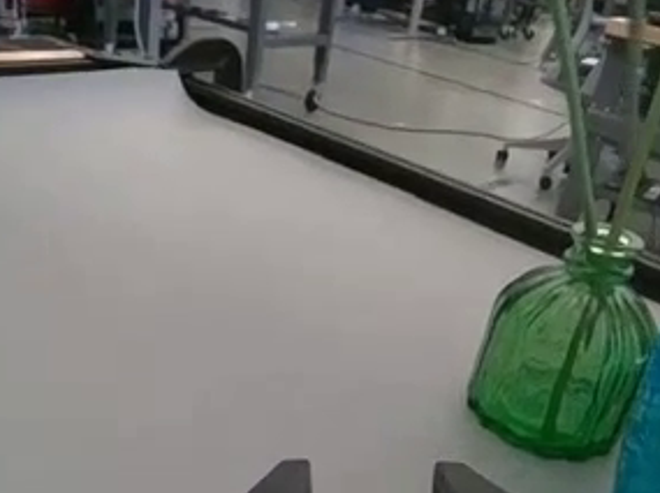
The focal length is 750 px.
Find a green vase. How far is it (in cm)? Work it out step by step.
Position in the image: (568, 339)
Edges: (532, 449), (606, 227)
Size in pixels = sqrt((606 - 532)**2 + (449 - 227)**2) = 234 px
Physical size ~ 8.7 cm
Depth = focal length * physical size / size in pixels = 750 * 8.7 / 234 = 27.9 cm
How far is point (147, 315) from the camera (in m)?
0.328
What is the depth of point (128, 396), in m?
0.277
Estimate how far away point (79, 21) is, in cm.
363.8
